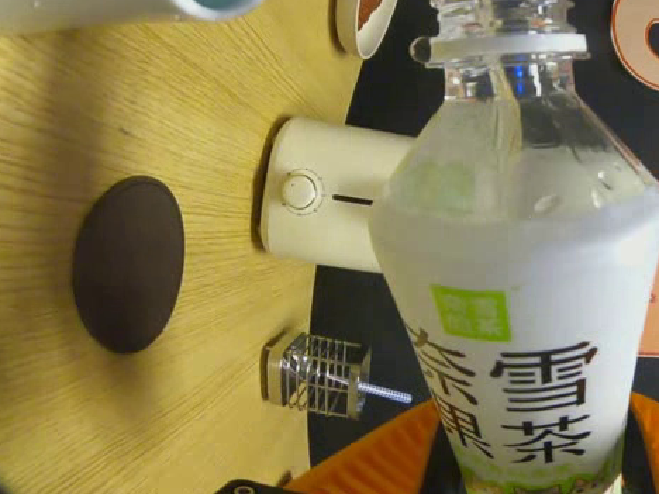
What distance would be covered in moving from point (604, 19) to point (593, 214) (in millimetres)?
693

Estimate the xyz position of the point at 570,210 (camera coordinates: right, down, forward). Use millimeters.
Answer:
(35, -6, 61)

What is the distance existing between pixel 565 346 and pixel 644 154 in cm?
61.6

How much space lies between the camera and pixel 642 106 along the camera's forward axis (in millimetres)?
513

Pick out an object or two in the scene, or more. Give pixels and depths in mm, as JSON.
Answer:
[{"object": "uncapped bottle", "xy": [517, 268], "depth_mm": 63}]

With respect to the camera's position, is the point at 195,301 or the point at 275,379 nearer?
the point at 195,301

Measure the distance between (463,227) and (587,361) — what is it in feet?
0.124

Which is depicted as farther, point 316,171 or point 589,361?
point 316,171

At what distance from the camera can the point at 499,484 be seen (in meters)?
0.103

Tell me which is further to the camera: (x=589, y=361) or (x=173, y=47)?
(x=173, y=47)

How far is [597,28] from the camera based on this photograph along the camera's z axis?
20.51 inches

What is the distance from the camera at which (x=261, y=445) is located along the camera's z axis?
0.483 m

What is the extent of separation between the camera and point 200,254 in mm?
344

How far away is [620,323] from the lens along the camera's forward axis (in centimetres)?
6.9

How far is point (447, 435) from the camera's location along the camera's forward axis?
0.117 meters

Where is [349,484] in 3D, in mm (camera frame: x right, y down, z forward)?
(-2, 65, 99)

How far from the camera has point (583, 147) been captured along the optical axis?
0.066 metres

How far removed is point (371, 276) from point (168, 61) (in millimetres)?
407
